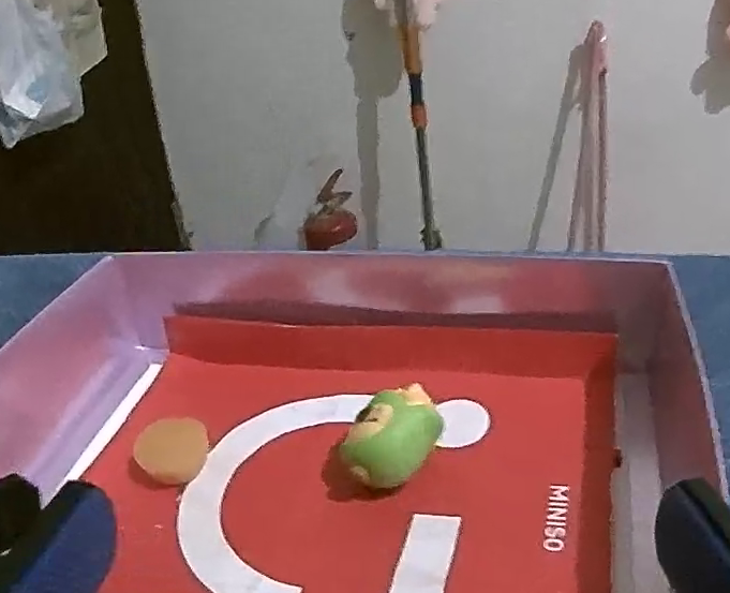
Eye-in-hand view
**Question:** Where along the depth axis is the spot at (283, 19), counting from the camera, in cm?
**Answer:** 140.7

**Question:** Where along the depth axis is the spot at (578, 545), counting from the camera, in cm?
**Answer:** 24.1

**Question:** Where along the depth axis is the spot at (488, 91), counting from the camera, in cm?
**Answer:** 138.4

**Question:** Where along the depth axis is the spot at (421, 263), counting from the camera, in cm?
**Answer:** 32.6

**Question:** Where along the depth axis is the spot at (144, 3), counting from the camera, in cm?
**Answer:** 144.6

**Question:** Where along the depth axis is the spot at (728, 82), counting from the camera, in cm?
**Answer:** 122.7

